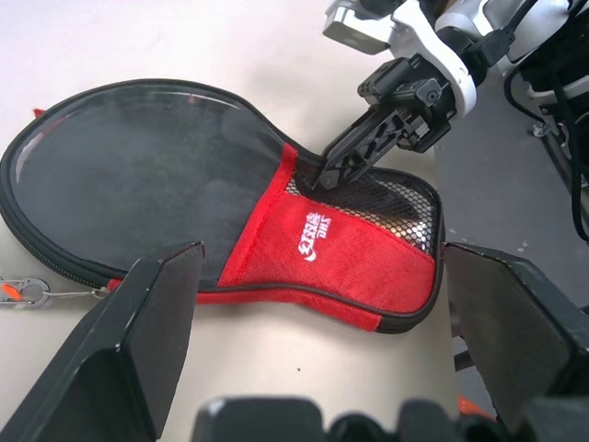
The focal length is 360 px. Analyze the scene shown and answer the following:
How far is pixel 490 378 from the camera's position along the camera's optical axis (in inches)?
3.12

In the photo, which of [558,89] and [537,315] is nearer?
[537,315]

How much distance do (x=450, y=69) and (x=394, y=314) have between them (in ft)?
0.470

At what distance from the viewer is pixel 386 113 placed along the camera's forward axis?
0.223 metres

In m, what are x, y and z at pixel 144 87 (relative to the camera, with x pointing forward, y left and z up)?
(0.265, 0.107, 0.096)

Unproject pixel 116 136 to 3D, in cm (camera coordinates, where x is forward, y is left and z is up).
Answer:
(24.2, 11.7, 5.5)

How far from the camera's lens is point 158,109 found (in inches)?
10.41

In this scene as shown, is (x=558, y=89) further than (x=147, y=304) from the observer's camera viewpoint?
Yes

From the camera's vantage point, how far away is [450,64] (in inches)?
8.23

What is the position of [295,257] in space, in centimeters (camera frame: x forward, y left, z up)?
(20.6, -0.2, -2.2)

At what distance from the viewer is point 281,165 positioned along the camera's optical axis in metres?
0.252

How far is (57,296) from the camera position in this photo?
19.3 cm

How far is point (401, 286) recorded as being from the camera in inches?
8.22

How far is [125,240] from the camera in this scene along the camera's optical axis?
20.0 centimetres

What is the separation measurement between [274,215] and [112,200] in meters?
0.096

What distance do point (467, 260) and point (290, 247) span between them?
0.126m

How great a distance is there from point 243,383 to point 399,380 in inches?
3.47

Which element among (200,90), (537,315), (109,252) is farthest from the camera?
(200,90)

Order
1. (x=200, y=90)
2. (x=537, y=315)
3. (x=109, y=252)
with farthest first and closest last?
(x=200, y=90) → (x=109, y=252) → (x=537, y=315)

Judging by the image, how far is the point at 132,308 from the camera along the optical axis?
6.4 cm

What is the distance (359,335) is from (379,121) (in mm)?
131

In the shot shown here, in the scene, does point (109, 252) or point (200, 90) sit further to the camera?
point (200, 90)

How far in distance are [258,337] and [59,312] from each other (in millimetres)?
106
